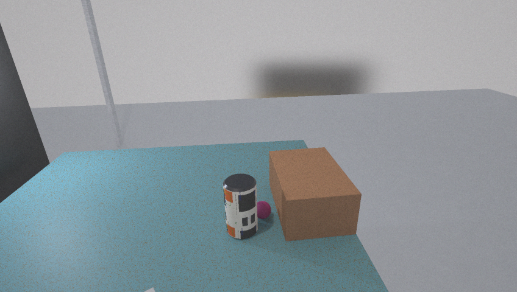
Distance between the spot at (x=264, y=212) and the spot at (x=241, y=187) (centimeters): 12 centimetres
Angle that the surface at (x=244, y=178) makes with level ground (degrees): 0 degrees
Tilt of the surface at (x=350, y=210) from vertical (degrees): 0 degrees
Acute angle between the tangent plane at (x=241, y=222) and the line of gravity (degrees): 0 degrees
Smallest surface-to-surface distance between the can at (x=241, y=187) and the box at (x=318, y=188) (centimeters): 5 centimetres
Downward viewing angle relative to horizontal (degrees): 24 degrees
